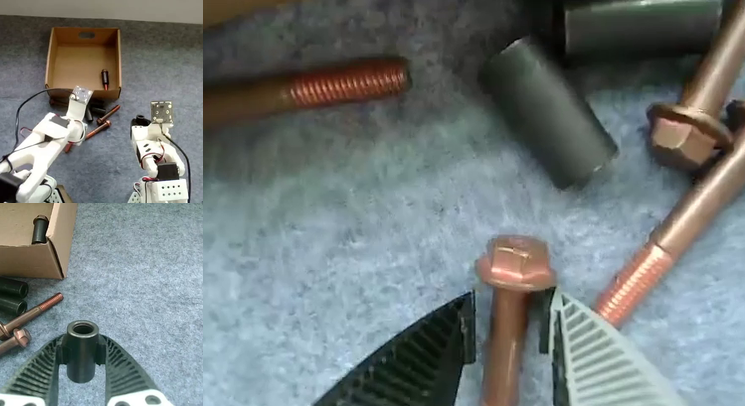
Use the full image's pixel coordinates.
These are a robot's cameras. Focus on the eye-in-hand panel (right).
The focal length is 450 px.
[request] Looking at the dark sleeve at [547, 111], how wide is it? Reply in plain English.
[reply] About 0.6 inches.
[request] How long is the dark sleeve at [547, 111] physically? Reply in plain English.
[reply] around 1.2 inches
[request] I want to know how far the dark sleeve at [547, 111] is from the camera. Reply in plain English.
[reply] It's 3.6 inches away.
